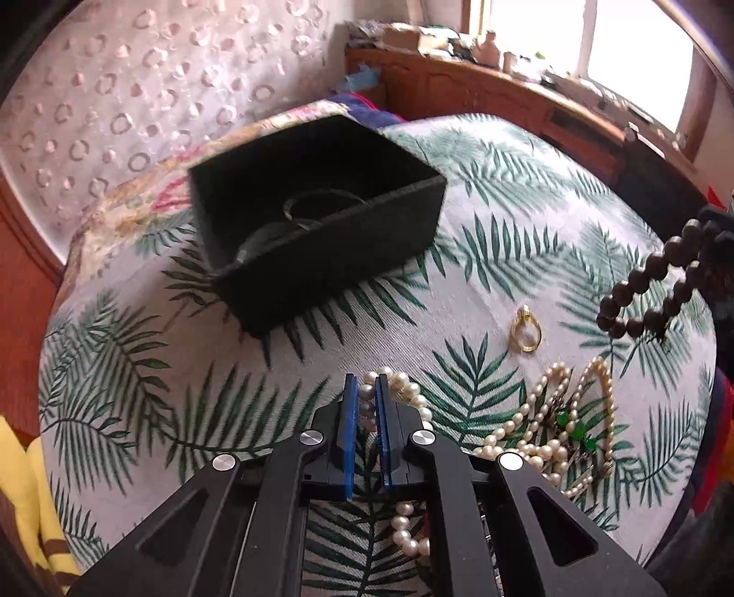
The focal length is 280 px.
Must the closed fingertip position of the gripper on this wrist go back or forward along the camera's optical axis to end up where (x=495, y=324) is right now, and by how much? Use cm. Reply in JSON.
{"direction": "forward", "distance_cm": 2.1}

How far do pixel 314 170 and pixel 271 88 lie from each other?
6.262ft

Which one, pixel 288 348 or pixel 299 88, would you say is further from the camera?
pixel 299 88

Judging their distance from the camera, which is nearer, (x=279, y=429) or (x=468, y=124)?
(x=279, y=429)

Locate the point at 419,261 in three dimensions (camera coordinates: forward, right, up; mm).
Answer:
(176, 34, 32)

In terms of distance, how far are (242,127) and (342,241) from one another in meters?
2.033

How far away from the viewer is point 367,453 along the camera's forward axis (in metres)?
0.120

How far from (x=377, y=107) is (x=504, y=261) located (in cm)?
180.8

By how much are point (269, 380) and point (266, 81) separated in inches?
80.65

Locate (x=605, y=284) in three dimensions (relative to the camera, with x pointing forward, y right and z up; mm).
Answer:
(167, 194, 23)

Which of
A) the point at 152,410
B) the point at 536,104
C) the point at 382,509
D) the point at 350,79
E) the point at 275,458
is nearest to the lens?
the point at 275,458

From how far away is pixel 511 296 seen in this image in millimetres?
162

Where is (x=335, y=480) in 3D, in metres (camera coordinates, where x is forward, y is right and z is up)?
(0.067, -0.009, -0.046)

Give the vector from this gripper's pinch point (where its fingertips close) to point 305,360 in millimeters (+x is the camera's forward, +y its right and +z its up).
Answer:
(14, -32, 10)

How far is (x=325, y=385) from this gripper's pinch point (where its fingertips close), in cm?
2.1

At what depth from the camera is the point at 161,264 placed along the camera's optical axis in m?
0.185

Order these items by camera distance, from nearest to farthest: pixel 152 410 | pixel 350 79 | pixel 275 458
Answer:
pixel 275 458, pixel 152 410, pixel 350 79

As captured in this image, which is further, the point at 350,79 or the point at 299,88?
the point at 299,88

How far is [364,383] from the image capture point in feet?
0.450

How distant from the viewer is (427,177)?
0.143 meters

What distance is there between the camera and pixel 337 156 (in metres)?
0.203

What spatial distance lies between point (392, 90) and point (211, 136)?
122.1 centimetres

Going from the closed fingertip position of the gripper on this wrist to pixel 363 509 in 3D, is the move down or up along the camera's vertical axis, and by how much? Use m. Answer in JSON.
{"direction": "down", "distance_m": 0.054}

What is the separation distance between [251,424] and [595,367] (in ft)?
0.666

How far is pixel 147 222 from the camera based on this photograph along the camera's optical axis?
672 millimetres

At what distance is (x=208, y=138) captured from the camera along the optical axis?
1404mm

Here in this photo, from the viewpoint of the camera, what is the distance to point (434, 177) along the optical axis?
0.454 ft
